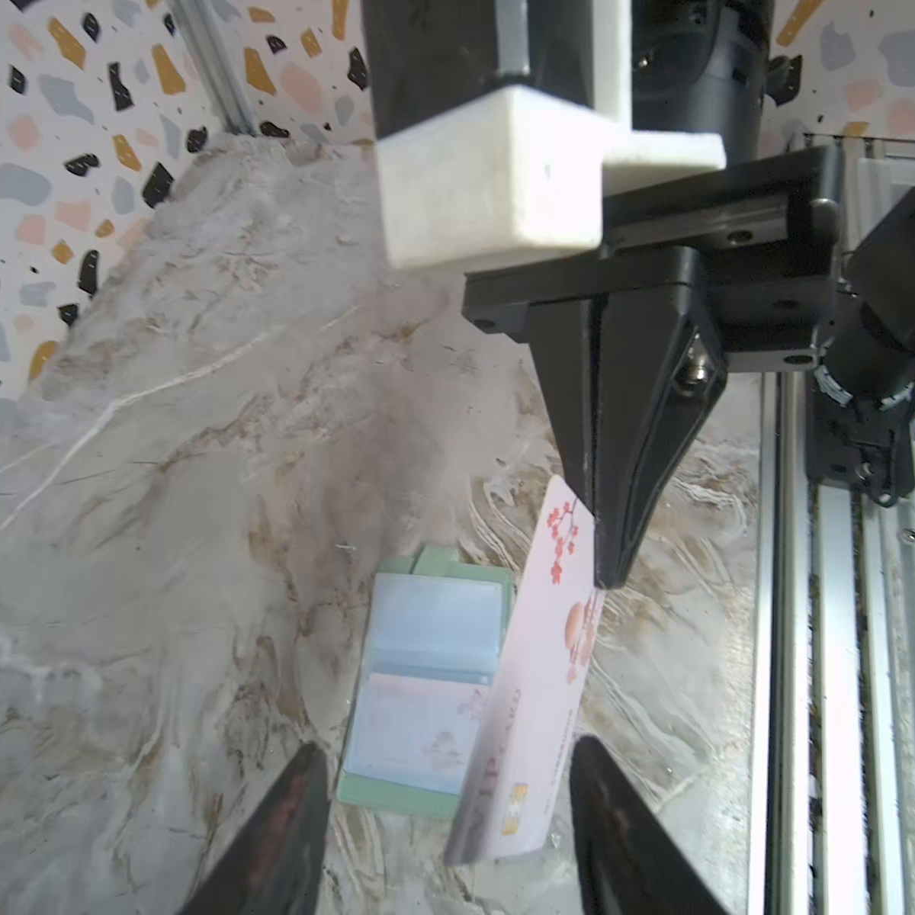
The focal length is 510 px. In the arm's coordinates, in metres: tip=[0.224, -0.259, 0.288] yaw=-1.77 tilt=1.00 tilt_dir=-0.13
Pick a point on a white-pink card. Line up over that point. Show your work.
White-pink card: pixel (525, 735)
Spot straight below the gripper: (452, 785)
Offset right in the picture ≈ 0.017 m
Offset up in the picture ≈ 0.010 m
Picture right, in the arm's axes = (cos(yaw), sin(yaw)) = (cos(-1.77), sin(-1.77)) = (-0.198, -0.980)
Picture up, in the arm's axes = (-sin(yaw), cos(yaw)) = (0.980, -0.198)
Move = offset right × picture right + offset up × picture up = 0.017 × (-0.198, -0.980) + 0.010 × (0.980, -0.198) = (0.006, -0.019) m
New position = tip + move = (0.224, -0.259) + (0.006, -0.019) = (0.230, -0.278) m
Length of the move = √(0.006² + (-0.019)²) = 0.01992 m
Lined up already (within 0.02 m)? 0.01992 < 0.02, so yes
